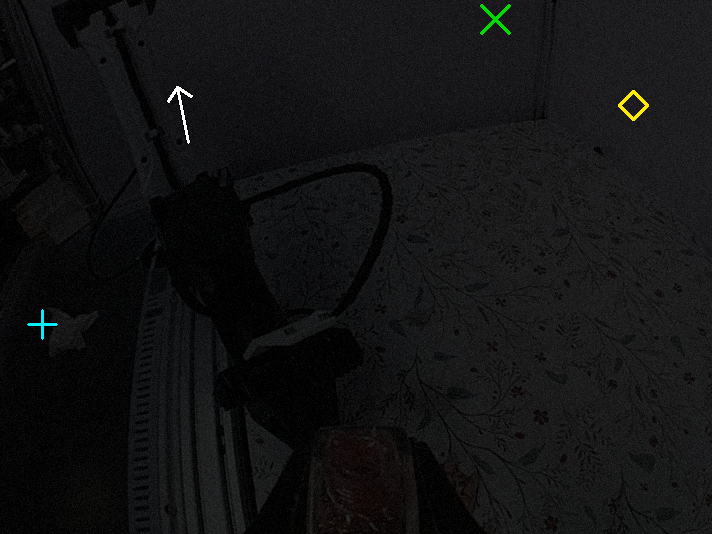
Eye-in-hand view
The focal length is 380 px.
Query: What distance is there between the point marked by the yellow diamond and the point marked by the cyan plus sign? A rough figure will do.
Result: 110 centimeters.
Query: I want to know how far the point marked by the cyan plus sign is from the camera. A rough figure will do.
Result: 46 centimeters.
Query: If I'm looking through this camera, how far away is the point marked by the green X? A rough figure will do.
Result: 64 centimeters.
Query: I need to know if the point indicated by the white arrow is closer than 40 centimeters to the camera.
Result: No.
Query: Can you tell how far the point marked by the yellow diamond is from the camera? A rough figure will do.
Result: 53 centimeters.
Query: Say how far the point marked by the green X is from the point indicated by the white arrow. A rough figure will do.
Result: 64 centimeters.
